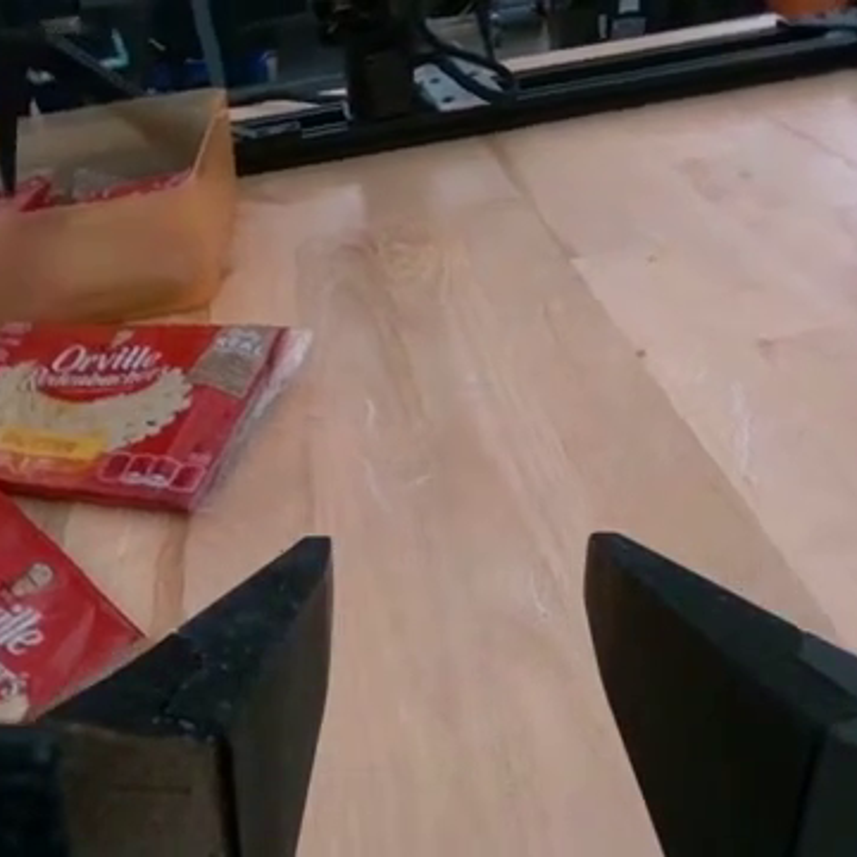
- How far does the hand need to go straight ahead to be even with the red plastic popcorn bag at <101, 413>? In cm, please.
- 20.5 centimeters
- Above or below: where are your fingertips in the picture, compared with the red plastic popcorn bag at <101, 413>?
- below
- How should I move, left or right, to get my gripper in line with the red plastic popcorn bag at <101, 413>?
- left
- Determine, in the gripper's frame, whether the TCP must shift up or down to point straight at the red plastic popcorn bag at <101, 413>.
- down
